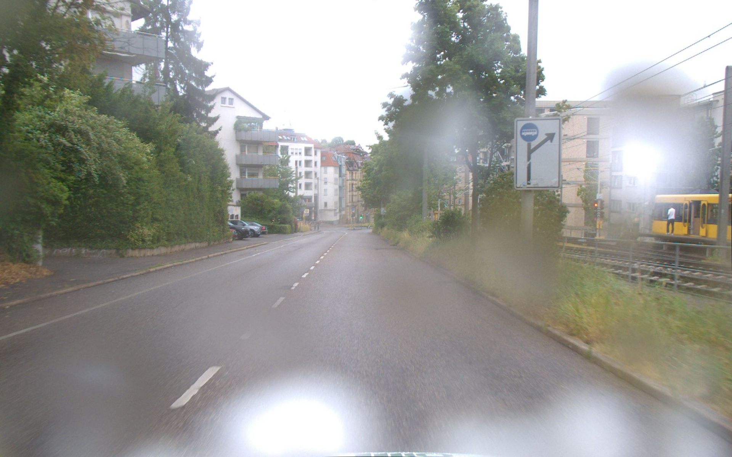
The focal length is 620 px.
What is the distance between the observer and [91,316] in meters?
10.0

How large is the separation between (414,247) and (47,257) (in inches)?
657

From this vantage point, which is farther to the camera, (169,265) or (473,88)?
(169,265)

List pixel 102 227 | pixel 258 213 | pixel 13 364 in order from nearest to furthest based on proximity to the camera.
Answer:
pixel 13 364 < pixel 102 227 < pixel 258 213

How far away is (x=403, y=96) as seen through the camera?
1942 cm

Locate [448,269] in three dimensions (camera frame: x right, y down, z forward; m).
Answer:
(2.41, 1.32, 19.29)

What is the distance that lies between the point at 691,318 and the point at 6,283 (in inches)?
563

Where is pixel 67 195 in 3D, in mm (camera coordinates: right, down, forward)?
(-8823, -815, 17821)

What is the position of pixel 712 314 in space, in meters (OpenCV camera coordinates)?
(3.86, 0.97, 6.97)

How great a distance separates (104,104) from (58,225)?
6192mm

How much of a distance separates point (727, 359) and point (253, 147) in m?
76.4

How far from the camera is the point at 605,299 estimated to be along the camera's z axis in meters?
7.87

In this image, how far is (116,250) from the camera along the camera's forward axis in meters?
23.2

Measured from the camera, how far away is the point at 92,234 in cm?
2241

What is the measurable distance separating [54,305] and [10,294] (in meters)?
2.29

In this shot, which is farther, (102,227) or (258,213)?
(258,213)

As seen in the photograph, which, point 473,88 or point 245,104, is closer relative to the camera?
point 473,88

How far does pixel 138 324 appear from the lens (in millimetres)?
9156

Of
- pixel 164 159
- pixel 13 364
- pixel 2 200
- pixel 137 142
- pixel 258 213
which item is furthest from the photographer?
pixel 258 213

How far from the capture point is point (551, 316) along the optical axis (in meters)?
8.81

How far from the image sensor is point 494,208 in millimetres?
14599

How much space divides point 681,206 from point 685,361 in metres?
40.3

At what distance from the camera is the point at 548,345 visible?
26.1 feet
